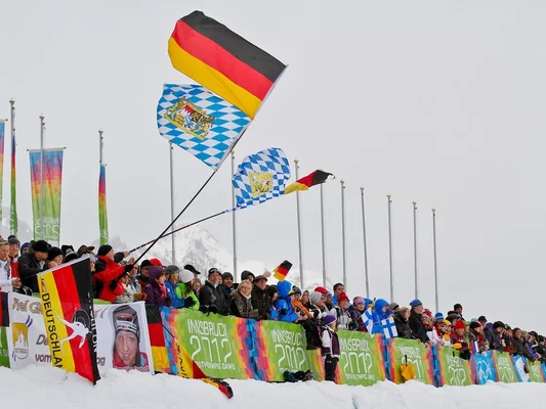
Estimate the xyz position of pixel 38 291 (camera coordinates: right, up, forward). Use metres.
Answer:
(-2.92, -1.09, 12.14)

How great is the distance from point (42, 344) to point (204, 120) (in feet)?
17.2

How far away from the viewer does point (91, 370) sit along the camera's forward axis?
11141 mm

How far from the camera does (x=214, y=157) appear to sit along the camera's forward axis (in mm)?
14964

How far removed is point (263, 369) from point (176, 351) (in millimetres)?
2545

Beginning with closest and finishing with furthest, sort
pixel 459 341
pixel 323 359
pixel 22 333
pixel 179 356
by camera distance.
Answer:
pixel 22 333 → pixel 179 356 → pixel 323 359 → pixel 459 341

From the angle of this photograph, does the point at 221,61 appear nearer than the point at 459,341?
Yes

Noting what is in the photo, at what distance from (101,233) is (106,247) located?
15.9 meters

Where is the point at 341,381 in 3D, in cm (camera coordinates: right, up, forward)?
(124, -320, 1755)

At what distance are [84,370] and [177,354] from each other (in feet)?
7.99

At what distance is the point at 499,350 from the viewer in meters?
27.9

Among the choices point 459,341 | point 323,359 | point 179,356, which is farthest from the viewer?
point 459,341

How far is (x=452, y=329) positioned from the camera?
960 inches

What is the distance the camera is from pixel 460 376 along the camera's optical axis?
23.4 meters

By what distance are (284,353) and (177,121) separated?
4274 mm

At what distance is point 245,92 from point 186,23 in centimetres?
144

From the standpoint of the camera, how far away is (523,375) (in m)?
29.0

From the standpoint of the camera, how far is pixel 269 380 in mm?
15634

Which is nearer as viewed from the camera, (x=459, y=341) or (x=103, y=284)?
(x=103, y=284)

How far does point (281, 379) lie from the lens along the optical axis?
16.0 meters

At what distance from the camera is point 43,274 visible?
10873 millimetres

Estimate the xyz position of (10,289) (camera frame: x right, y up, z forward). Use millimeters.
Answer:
(-3035, -990, 11308)

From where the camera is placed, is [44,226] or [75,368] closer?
[75,368]
